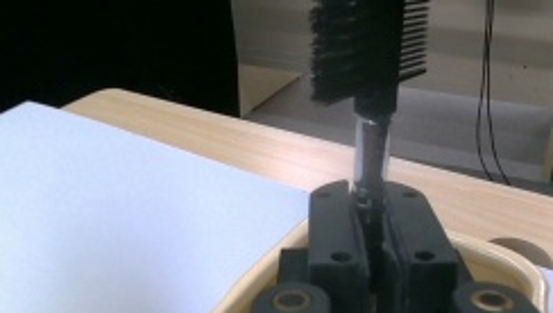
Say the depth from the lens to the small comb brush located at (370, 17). ~83 mm.
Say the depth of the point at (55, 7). ~1198 mm.
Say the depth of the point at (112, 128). ~507 mm.
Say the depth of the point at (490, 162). ~1464 mm.
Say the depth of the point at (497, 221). ~338 mm.
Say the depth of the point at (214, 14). ~1327 mm.
